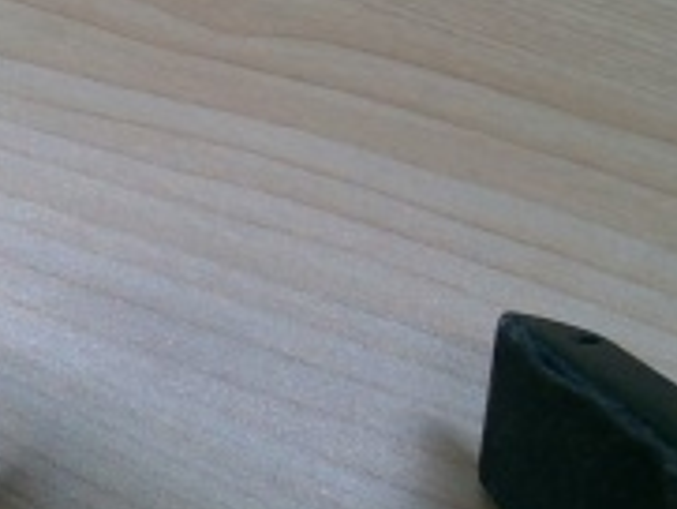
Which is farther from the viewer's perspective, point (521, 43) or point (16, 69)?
point (521, 43)

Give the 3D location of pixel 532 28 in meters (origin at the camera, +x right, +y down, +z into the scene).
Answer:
(0.034, -0.041, 0.163)

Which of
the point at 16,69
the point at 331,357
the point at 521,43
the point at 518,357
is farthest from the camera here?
the point at 521,43

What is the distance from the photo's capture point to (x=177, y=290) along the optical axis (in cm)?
11.8

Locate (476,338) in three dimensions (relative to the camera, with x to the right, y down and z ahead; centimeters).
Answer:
(1.9, 1.2, 12.2)

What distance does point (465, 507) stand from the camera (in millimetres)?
107

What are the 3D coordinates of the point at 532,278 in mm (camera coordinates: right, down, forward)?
(28, 4, 129)

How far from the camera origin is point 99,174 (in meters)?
0.13

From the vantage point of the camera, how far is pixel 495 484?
10.6cm

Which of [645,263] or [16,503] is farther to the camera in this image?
[645,263]

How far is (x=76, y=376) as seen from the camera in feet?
0.35

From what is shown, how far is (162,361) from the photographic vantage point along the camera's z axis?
0.11 metres

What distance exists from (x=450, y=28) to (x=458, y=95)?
17 millimetres

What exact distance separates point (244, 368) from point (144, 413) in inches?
0.61

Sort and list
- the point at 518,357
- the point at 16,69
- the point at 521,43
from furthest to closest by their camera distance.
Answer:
the point at 521,43
the point at 16,69
the point at 518,357

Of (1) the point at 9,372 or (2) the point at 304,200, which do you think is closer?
(1) the point at 9,372

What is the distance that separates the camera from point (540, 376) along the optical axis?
0.277 ft

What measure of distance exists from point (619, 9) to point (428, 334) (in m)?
0.08

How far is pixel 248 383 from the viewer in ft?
0.36

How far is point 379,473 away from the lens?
0.351 feet

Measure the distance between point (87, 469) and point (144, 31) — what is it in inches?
3.30

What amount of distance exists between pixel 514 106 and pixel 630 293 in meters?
0.04
